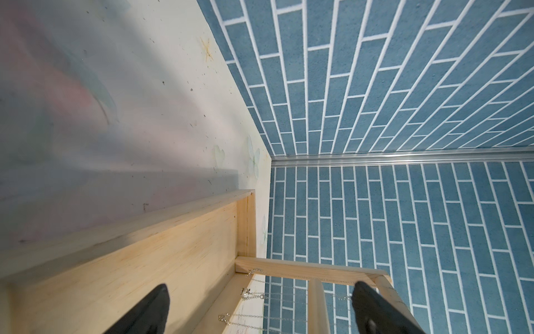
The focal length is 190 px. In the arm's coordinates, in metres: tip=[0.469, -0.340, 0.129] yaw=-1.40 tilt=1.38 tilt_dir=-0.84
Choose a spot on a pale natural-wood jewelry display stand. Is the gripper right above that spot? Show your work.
Pale natural-wood jewelry display stand: pixel (43, 299)
Where the gripper would land: (103, 268)
Error right in the picture ~ -0.028 m
Error up in the picture ~ -0.004 m
Picture right, in the arm's axes = (cos(yaw), sin(yaw)) = (cos(-1.40), sin(-1.40)) = (0.170, -0.985)
Picture up, in the arm's axes = (-sin(yaw), cos(yaw)) = (0.985, 0.170)
Move = error right * picture right + error up * picture up = -0.028 * (0.170, -0.985) + (-0.004) * (0.985, 0.170) = (-0.009, 0.027) m
Goal = tip + move = (0.469, -0.340) + (-0.009, 0.027) = (0.460, -0.313) m
Length of the move = sqrt((-0.009)**2 + 0.027**2) = 0.028 m
Lined up (within 0.02 m)? 0.028 >= 0.02, so no
